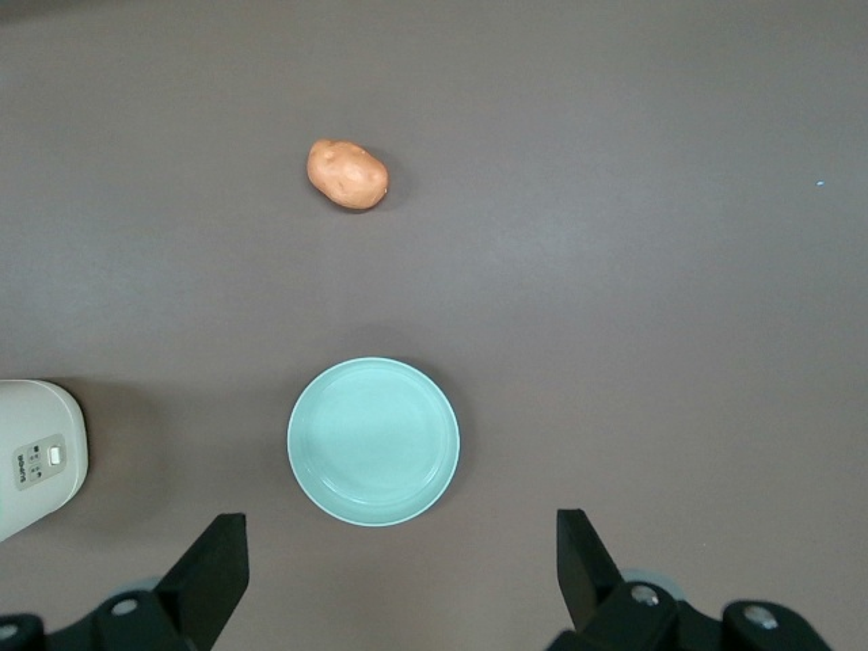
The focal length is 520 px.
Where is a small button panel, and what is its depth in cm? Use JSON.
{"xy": [41, 463], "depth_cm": 54.0}
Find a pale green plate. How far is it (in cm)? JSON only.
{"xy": [375, 440], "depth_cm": 62.4}
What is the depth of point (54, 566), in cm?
64.3
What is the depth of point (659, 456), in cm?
63.0
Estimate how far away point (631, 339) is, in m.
0.622
